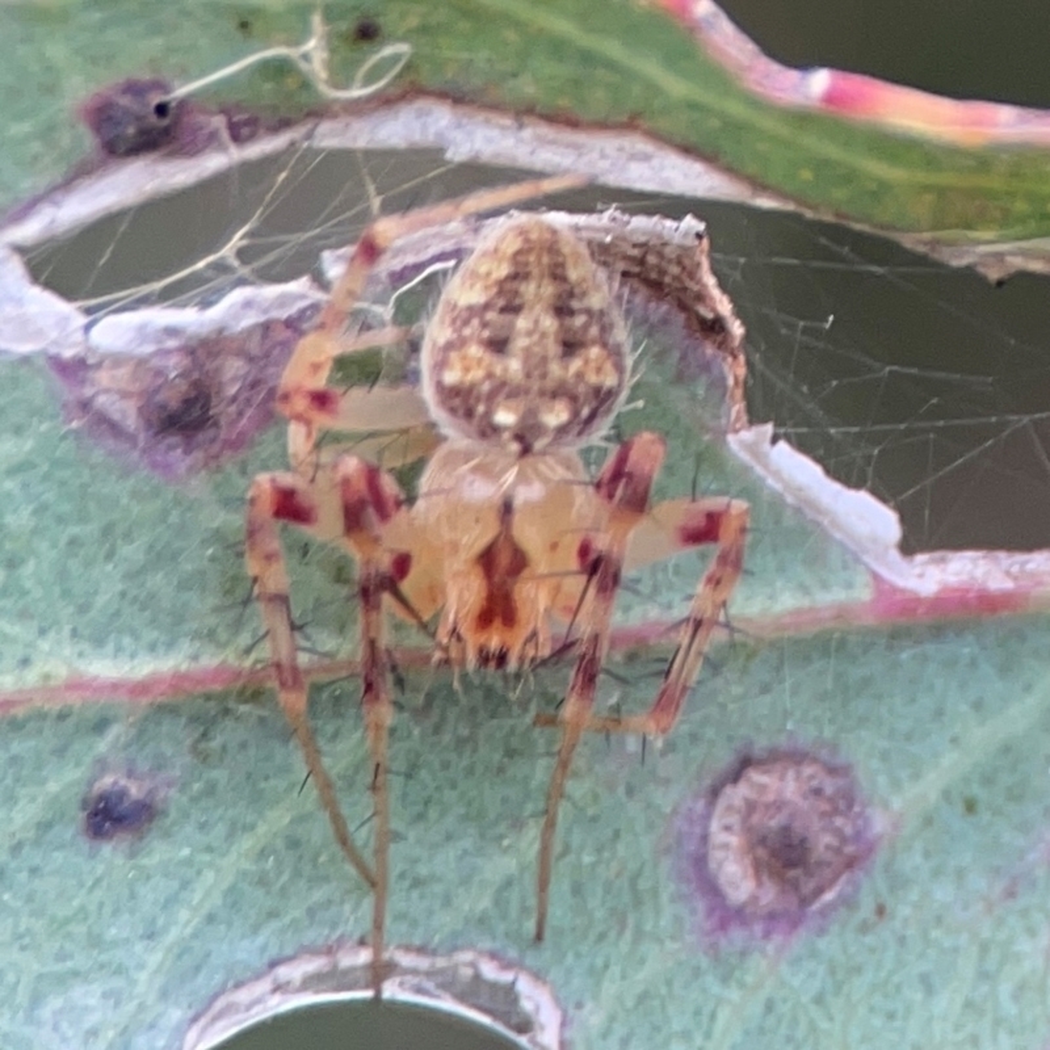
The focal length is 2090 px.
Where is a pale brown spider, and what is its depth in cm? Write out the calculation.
Pixel: (483, 492)
Edges: (378, 985), (503, 190)
Span in the image = √((503 − 378)² + (985 − 190)²) = 805 px
Real span ≈ 1.2 cm
Depth = focal length × real span ÷ span in the image = 2090 × 1.2 ÷ 805 = 3.1 cm
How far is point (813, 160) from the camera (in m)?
0.03
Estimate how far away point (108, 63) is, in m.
0.03
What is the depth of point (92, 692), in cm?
3.4
